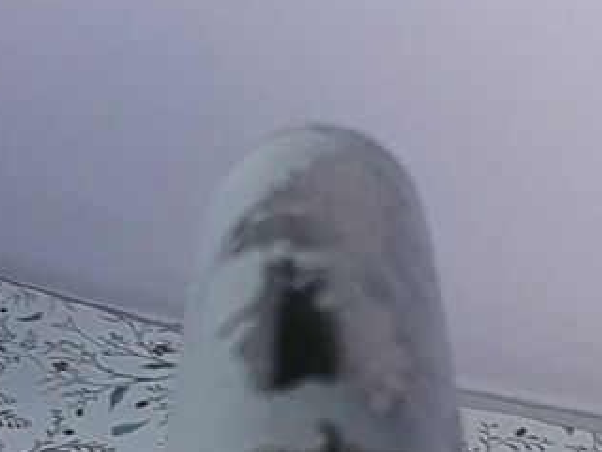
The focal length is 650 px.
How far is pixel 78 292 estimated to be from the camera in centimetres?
65.0

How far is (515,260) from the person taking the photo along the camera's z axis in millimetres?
463

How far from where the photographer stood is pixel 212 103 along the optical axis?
19.56 inches

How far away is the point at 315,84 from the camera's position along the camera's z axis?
45.9 cm

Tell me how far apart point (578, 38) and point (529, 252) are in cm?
16.0

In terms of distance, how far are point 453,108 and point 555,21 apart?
3.69 inches

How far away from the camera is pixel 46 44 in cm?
52.7

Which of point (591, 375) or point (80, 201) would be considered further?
point (80, 201)

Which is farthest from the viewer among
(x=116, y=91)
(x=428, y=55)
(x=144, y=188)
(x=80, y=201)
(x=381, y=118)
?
(x=80, y=201)

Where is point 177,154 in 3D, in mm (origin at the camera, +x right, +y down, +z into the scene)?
(-103, -60, 529)

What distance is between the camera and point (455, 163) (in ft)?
1.47

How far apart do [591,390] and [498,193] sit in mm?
190

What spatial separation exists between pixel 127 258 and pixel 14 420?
0.19m

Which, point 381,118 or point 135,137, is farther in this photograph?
point 135,137

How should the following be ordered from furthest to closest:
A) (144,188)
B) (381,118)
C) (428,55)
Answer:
(144,188)
(381,118)
(428,55)

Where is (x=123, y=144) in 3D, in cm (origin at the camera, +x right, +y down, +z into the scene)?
(-15.4, -7.1, 54.6)

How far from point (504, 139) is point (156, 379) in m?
0.34

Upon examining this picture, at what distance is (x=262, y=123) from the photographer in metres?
0.49

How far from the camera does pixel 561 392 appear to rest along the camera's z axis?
496mm

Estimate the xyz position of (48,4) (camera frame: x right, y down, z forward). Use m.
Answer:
(-0.217, -0.194, 0.508)

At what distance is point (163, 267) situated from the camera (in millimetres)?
590

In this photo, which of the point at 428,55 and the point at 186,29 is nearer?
the point at 428,55

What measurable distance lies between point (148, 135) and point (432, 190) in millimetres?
239
